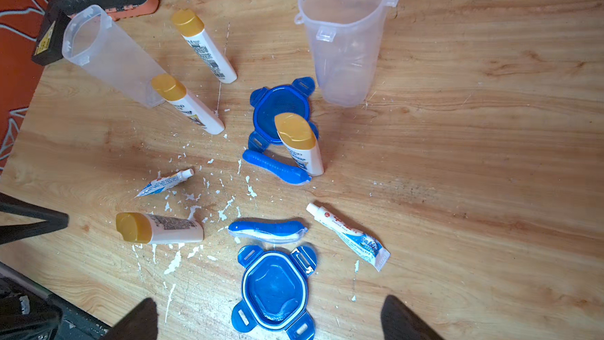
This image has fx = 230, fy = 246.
<question>By how much, and which way, is the blue lid at [274, 295] off to the side of the gripper (cm)? Reply in plain English.</question>
<answer>It comes to 0.3 centimeters right.</answer>
<question>Which direction and how far sideways to align the fingertips with the tube at [347, 235] (cm)? Reply in plain English.</question>
<answer>That's 8.6 centimeters right.</answer>
<question>How far from the tips of my gripper is the toothbrush at [269, 232] (cm)? Reply in plain English.</question>
<answer>20.4 centimeters from the fingertips.</answer>
<question>From the fingertips, how far forward (along the gripper axis) is the blue lid at [274, 295] (cm)? Reply in plain English.</question>
<answer>I'd say 13.7 centimeters.</answer>
